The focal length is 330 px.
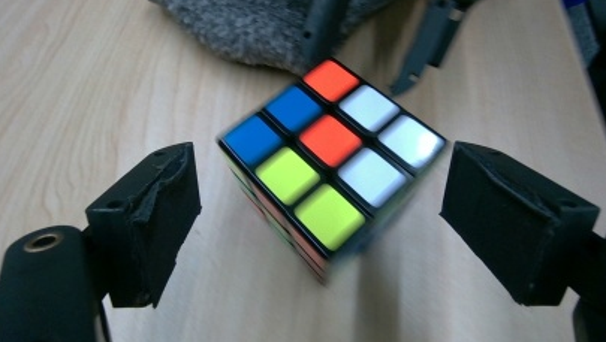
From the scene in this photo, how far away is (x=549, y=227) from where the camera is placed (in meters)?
0.064

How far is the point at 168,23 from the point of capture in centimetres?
22.7

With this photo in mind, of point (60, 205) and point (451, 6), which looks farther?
point (60, 205)

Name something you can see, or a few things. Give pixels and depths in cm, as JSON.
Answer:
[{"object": "grey cloth", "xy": [259, 24], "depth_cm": 17.1}, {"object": "cube", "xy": [331, 165], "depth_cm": 10.3}]

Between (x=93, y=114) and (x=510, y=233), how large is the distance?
21.7 cm

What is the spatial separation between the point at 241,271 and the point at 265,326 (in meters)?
0.026

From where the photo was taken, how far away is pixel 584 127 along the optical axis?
16.7 centimetres

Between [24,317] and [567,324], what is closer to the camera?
[24,317]

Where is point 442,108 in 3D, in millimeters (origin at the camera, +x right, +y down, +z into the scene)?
(76, -35, 178)

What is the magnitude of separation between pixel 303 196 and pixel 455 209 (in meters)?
0.043

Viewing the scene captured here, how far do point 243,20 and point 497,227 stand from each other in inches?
6.19

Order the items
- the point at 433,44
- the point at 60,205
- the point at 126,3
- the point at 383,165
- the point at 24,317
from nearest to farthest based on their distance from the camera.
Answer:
the point at 24,317 → the point at 383,165 → the point at 433,44 → the point at 60,205 → the point at 126,3

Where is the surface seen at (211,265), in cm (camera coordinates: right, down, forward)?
(-4.2, 4.3, 14.8)

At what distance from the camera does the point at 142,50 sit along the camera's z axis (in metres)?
0.216

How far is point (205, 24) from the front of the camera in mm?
182

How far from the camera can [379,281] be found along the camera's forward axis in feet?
0.460

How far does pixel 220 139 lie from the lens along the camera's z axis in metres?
0.110

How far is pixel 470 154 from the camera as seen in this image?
0.083 meters
